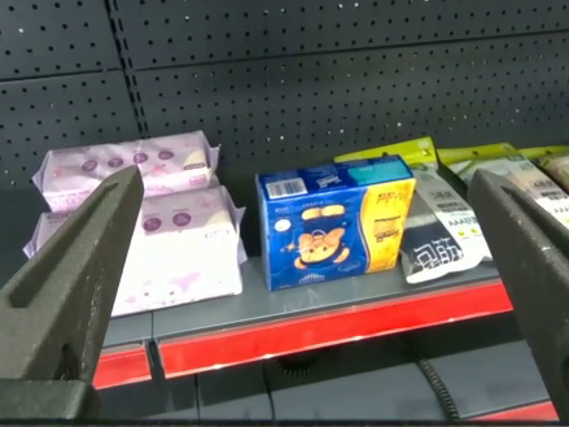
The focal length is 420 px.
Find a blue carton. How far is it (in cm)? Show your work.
Pixel: (332, 223)
Edge pixels: (263, 233), (406, 211)
Size in the image = √((406 − 263)² + (233 − 211)²) = 145 px
Physical size ≈ 16.0 cm
Depth = focal length × physical size / size in the image = 420 × 16.0 / 145 = 46.3 cm
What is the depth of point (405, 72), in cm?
62.0
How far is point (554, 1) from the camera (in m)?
0.595
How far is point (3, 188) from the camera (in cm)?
62.9
